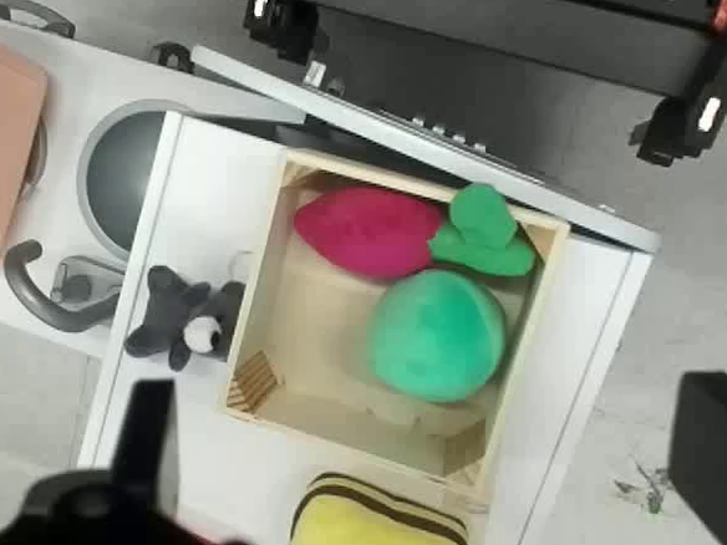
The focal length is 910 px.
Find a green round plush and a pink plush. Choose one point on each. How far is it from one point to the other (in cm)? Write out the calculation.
Green round plush: at (435, 337), depth: about 41.1 cm
Pink plush: at (369, 225), depth: about 42.1 cm
Difference across the image: about 5.9 cm
Depth difference = 42.1 - 41.1 = 1.0 cm
Distance = sqrt(difference across the image^2 + depth difference^2) = sqrt(5.9^2 + 1.0^2) = 6.0 cm
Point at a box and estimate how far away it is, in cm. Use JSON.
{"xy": [308, 387], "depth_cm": 49.8}
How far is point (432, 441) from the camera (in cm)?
47.3
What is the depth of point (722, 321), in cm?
117.2
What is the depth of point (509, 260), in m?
0.403
